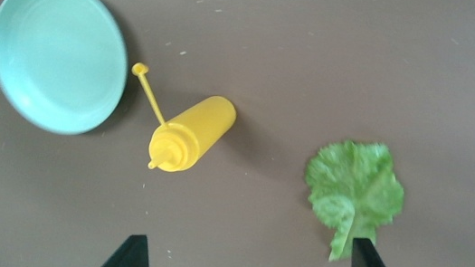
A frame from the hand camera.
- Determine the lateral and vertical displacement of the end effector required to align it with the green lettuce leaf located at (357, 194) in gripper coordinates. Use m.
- To line the gripper up with the green lettuce leaf located at (357, 194) in its own frame, it should move 0.115 metres right and 0.066 metres down.
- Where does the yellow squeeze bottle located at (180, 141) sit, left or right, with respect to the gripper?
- With the gripper as reference, the yellow squeeze bottle located at (180, 141) sits to the left.
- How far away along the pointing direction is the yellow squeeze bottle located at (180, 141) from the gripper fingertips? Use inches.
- The forward distance from the fingertips along the approach axis to the yellow squeeze bottle located at (180, 141) is 5.9 inches.
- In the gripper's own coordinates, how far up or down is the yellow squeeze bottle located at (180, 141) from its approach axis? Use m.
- For the arm to point straight at the yellow squeeze bottle located at (180, 141), its up/down shift in gripper coordinates is 0.022 metres up.
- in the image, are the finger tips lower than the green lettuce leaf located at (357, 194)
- Yes.
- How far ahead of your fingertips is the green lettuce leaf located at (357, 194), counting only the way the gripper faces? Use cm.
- Projected onto the approach axis, the distance from the fingertips to the green lettuce leaf located at (357, 194) comes to 26.6 centimetres.
